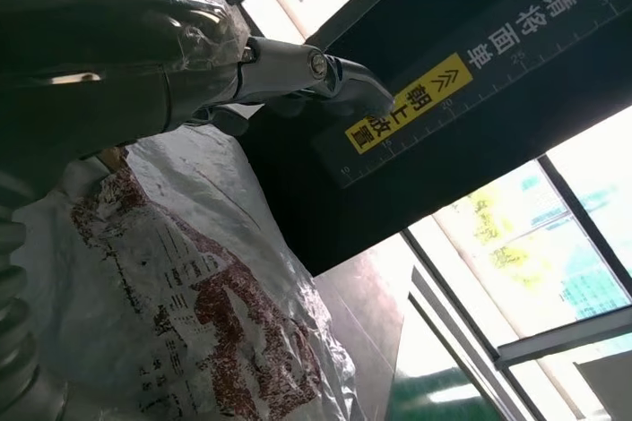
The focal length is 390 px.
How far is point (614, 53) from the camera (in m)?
0.199
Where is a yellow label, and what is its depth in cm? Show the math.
Position in the image: (449, 76)
Edge pixels: (352, 144), (464, 65)
Apparent span = √((464 − 352)² + (144 − 65)²) = 137 px
True span ≈ 8.2 cm
Depth = focal length × true span ÷ apparent span = 390 × 8.2 ÷ 137 = 23.3 cm
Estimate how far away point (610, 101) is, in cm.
20.6
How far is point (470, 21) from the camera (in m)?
0.218
